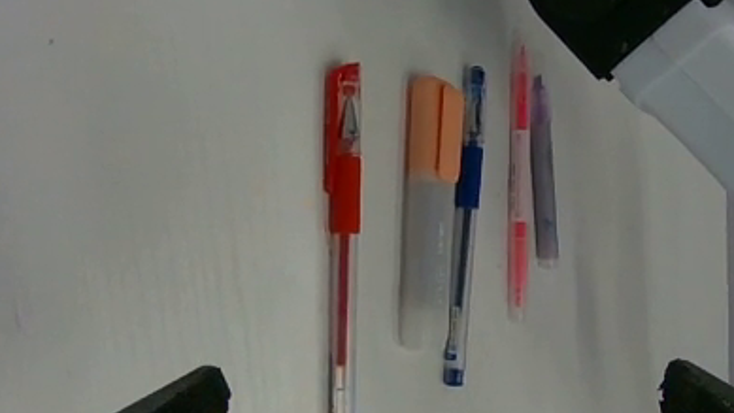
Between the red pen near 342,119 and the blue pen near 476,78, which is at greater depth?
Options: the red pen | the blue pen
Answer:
the blue pen
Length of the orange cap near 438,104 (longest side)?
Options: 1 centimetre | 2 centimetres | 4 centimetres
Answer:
4 centimetres
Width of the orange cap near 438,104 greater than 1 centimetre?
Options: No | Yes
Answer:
Yes
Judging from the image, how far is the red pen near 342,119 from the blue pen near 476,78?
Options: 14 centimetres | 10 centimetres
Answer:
10 centimetres
